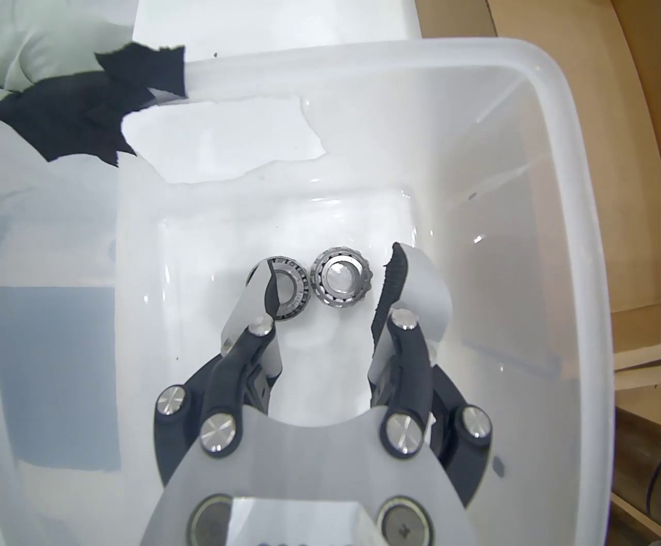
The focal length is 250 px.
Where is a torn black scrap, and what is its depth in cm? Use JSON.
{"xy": [76, 112], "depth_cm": 7.1}
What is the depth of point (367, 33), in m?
0.17
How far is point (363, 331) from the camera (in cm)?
15.9
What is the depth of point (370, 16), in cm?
17.1
